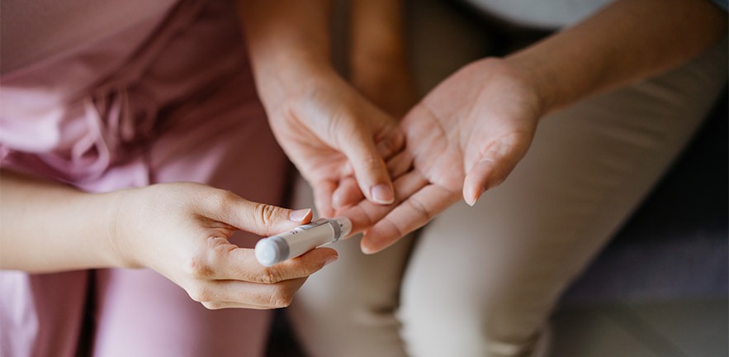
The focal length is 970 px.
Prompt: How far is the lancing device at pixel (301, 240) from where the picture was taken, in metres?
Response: Approximately 0.671 metres.

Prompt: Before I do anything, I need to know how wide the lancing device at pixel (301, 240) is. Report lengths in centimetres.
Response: Approximately 1.9 centimetres.

